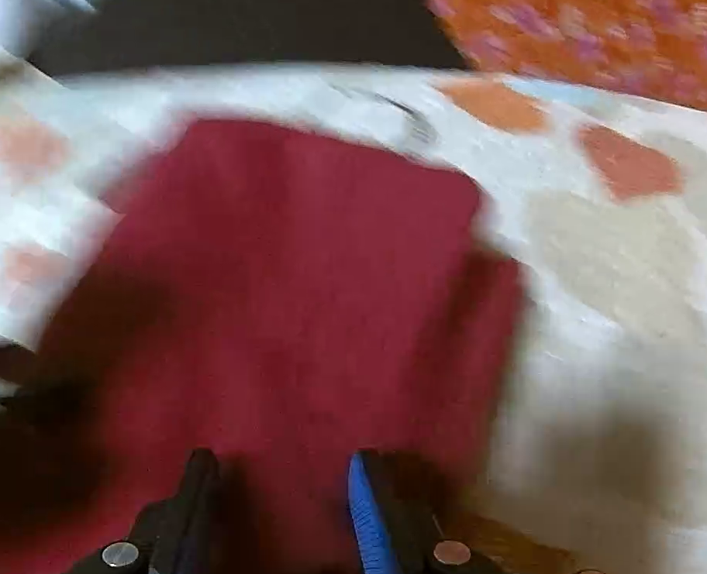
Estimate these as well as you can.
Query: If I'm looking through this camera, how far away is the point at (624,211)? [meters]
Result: 0.282 meters
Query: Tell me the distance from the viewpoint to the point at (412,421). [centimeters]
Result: 15.9 centimeters
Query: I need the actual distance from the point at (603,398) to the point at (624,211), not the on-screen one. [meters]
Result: 0.138 meters
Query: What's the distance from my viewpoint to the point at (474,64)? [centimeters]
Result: 43.9 centimeters
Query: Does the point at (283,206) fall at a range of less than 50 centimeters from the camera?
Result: yes
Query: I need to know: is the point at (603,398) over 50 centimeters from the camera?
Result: no
